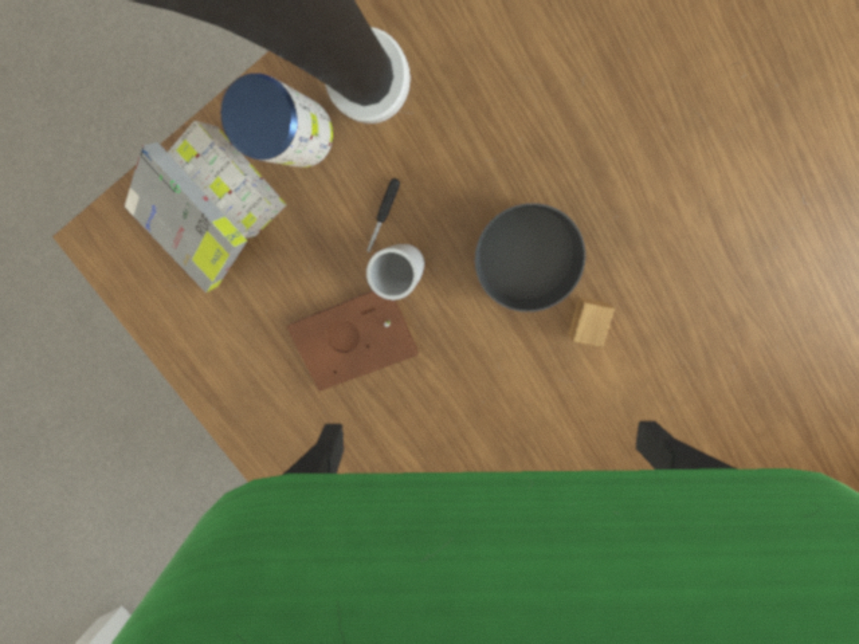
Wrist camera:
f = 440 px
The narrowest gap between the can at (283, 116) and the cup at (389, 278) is 125 millimeters.
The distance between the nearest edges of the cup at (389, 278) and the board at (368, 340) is 7 millimeters.
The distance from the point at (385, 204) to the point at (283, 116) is 145 millimeters.
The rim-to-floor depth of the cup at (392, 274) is 76 millimeters.
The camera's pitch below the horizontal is 73 deg.
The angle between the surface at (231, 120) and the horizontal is 1 deg.
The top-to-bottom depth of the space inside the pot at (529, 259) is 41 millimeters.
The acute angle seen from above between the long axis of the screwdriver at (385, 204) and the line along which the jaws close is 67 deg.
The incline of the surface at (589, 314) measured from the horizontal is 1 deg.
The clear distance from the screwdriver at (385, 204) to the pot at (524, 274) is 109 millimeters.
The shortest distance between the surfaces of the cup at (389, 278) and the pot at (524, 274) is 59 millimeters.
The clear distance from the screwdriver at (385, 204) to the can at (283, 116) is 77 millimeters.
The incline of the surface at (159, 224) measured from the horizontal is 27 deg.
